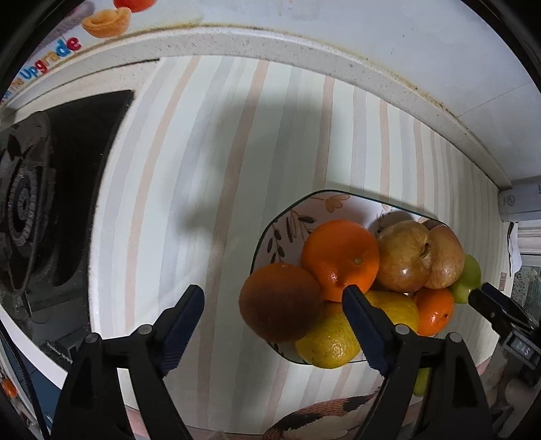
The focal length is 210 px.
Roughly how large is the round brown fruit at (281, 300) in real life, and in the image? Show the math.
Real size ≈ 5.1 cm
Edge pixels: (252, 330), (309, 273)
Size in pixels = √((309 - 252)² + (330 - 273)²) = 81 px
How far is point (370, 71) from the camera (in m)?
0.17
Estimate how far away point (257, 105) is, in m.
0.19
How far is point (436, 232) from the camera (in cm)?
15.9
